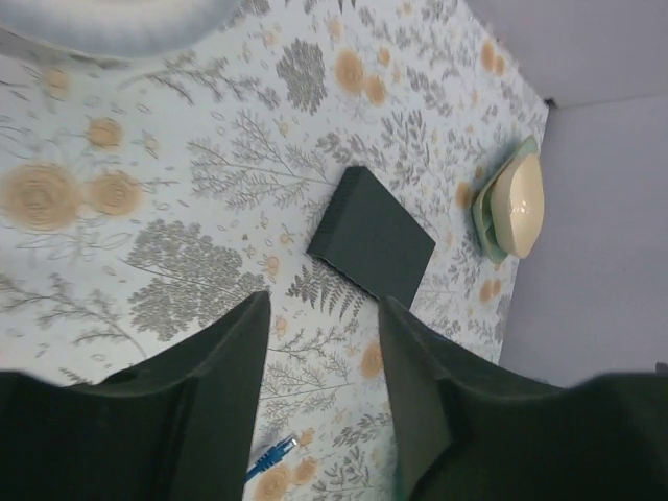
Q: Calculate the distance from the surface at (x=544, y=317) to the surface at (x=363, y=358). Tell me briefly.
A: Around 44.8 cm.
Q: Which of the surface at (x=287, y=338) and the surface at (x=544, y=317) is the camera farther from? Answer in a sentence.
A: The surface at (x=544, y=317) is further away.
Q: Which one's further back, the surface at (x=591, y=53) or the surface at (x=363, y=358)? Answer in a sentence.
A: The surface at (x=591, y=53) sits farther back.
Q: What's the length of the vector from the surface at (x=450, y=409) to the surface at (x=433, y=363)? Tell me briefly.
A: Roughly 2.0 cm in a straight line.
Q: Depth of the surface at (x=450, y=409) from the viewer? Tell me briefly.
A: Depth: 6.4 cm.
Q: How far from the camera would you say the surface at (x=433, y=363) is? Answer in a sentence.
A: Its depth is about 8.3 cm.
